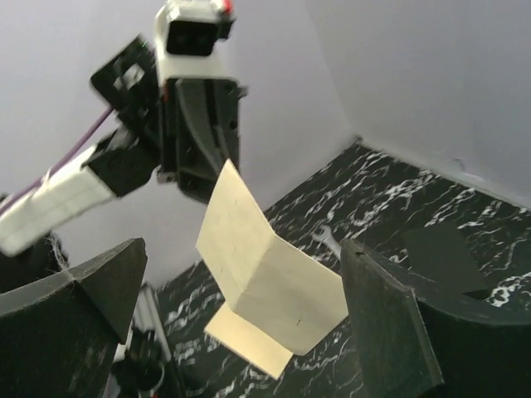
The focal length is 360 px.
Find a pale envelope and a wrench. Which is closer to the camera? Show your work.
Pale envelope: pixel (281, 289), depth ≈ 25.0 cm
Wrench: pixel (323, 236), depth ≈ 81.7 cm
Compare the depths: 25.0 < 81.7
Answer: pale envelope
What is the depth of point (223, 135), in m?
0.301
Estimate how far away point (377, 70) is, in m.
0.818
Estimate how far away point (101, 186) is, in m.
0.405
